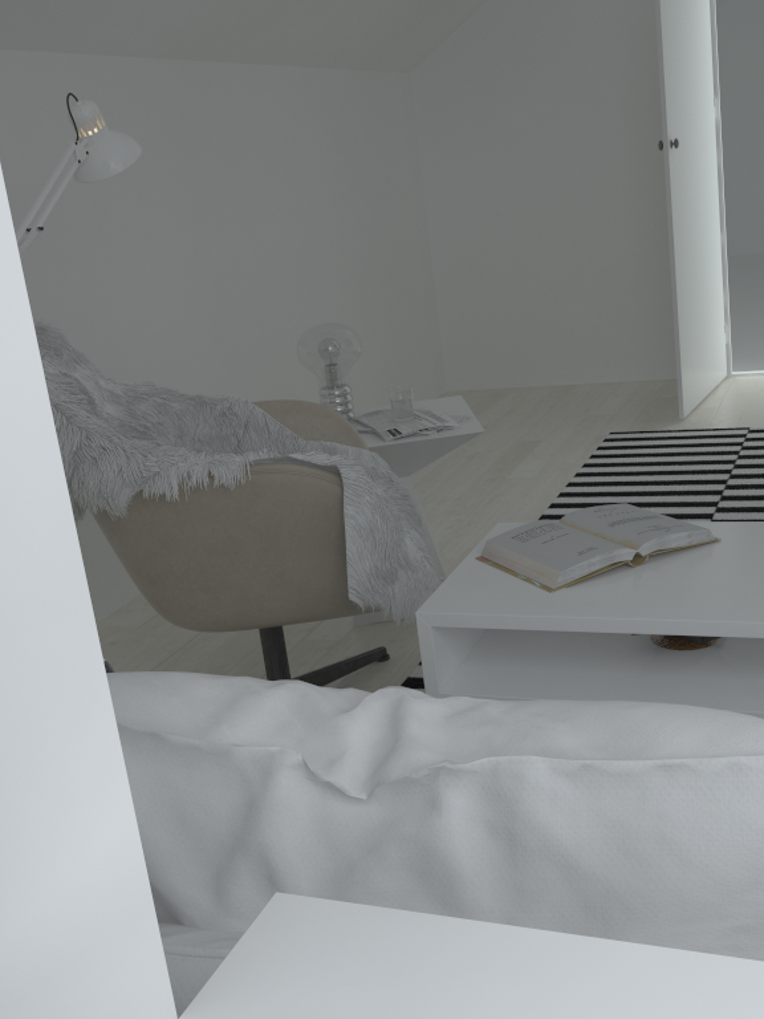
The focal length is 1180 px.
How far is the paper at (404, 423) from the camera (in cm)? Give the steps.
Edge pixels: (356, 425), (457, 423)
Actual span ≈ 27.0 cm
Apparent span = sqrt((457 - 356)^2 + (425 - 423)^2) = 101 px
Depth = focal length * actual span / apparent span = 1180 * 27.0 / 101 = 315.4 cm
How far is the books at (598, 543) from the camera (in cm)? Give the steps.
Edge pixels: (481, 558), (715, 538)
Actual span ≈ 40.0 cm
Apparent span = sqrt((715 - 481)^2 + (558 - 538)^2) = 235 px
Depth = focal length * actual span / apparent span = 1180 * 40.0 / 235 = 200.9 cm
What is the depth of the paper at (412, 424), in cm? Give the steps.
Edge pixels: (354, 423), (459, 423)
Actual span ≈ 28.1 cm
Apparent span = 459 - 354 = 105 px
Depth = focal length * actual span / apparent span = 1180 * 28.1 / 105 = 315.8 cm
